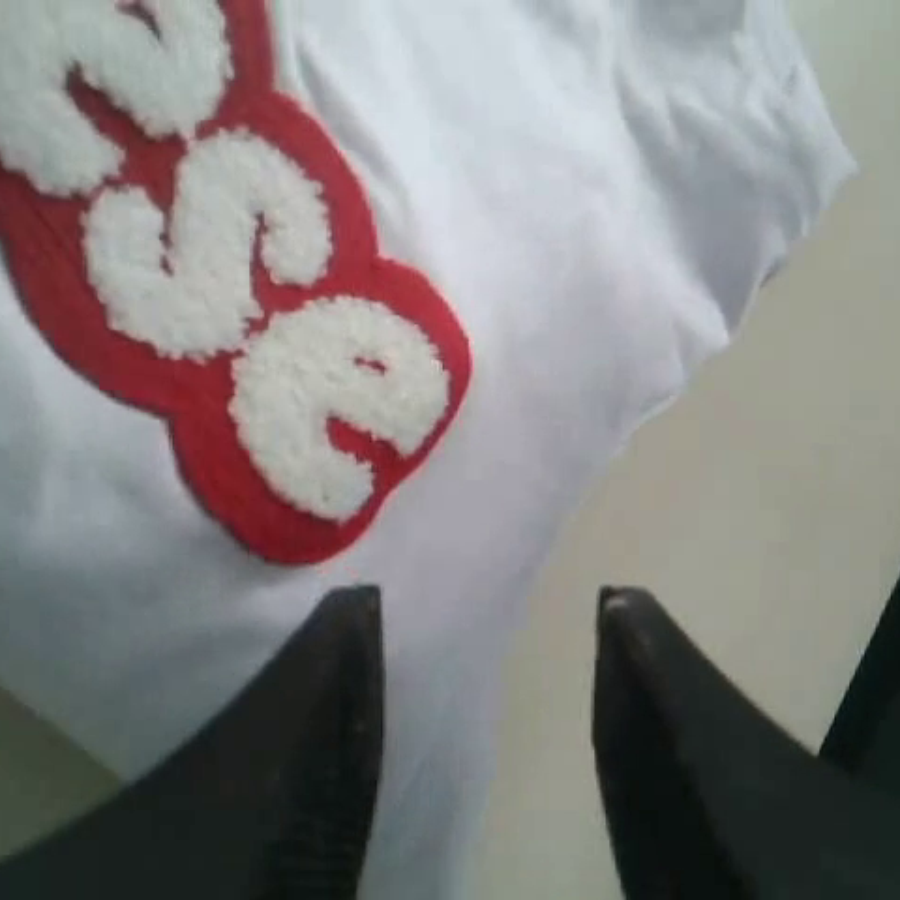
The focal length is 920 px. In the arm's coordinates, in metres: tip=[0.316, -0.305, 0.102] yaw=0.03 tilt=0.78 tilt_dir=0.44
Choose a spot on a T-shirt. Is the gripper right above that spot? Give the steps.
T-shirt: at (240, 351)
Where the gripper would land: (242, 560)
Offset right in the image ≈ -0.001 m
Offset up in the image ≈ 0.039 m
Image right, in the arm's axes = (cos(yaw), sin(yaw)) = (cos(0.03), sin(0.03)) = (1.000, 0.030)
Image up, in the arm's axes = (-sin(yaw), cos(yaw)) = (-0.030, 1.000)
Move = offset right * image right + offset up * image up = -0.001 * (1.000, 0.030) + 0.039 * (-0.030, 1.000) = (-0.002, 0.039) m
Target = tip + move = (0.316, -0.305) + (-0.002, 0.039) = (0.314, -0.266) m
Distance to move = sqrt((-0.002)^2 + 0.039^2) = 0.039 m
Lined up (within 0.02 m)? 0.039 >= 0.02, so no
